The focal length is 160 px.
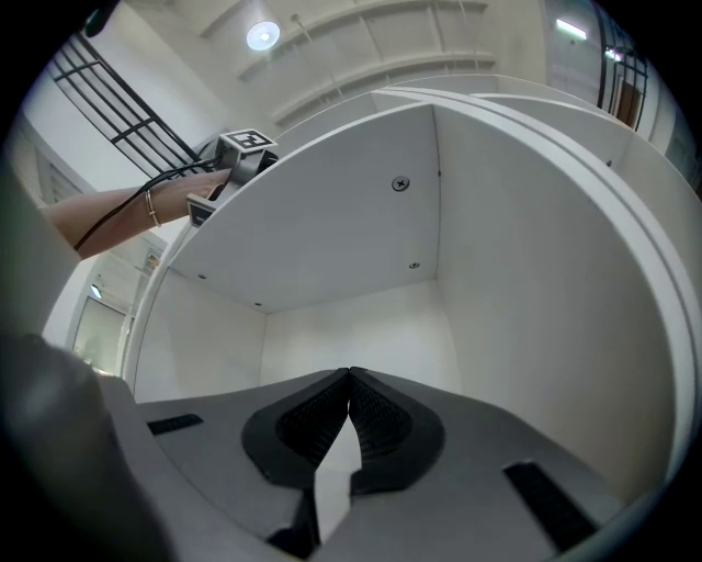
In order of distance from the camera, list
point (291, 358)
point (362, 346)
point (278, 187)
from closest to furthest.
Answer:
point (278, 187), point (362, 346), point (291, 358)

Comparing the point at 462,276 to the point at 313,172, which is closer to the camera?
the point at 313,172

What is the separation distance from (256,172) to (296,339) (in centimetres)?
29.8

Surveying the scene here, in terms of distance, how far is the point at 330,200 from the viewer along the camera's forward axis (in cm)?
13.8

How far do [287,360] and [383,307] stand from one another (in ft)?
0.720

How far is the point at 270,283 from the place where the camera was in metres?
0.259

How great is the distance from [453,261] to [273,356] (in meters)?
0.371

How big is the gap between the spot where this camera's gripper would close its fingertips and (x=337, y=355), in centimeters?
18.6

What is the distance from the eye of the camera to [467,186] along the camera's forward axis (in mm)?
80

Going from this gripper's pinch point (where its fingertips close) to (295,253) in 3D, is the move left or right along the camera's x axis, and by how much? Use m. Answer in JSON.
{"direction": "left", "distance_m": 0.060}

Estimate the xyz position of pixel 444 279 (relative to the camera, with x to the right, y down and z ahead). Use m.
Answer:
(0.129, -0.007, 0.207)

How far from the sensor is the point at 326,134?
9.6 cm

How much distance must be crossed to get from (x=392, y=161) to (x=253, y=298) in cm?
32.0

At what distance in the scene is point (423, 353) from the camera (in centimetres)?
22.4

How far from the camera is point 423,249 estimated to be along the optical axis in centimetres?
20.1

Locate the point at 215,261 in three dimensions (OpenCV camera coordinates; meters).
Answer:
(-0.191, -0.033, 0.198)

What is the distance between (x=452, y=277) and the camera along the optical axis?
0.171m

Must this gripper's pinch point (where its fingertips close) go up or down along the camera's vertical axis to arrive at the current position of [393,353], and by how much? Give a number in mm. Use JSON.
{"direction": "down", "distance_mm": 55}

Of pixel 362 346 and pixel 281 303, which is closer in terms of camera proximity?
pixel 362 346

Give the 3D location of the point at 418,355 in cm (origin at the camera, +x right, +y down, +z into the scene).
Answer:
(10.3, 10.5, 22.7)

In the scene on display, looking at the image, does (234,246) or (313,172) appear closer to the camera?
(313,172)

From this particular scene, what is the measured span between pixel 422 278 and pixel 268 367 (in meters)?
0.362

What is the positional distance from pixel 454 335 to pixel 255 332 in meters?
0.390

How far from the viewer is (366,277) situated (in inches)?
10.01

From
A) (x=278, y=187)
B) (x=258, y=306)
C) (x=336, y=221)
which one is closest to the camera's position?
(x=278, y=187)

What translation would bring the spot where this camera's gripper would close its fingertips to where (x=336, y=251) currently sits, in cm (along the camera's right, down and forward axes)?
(-0.9, -9.3, 9.4)

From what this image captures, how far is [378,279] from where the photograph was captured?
0.261m
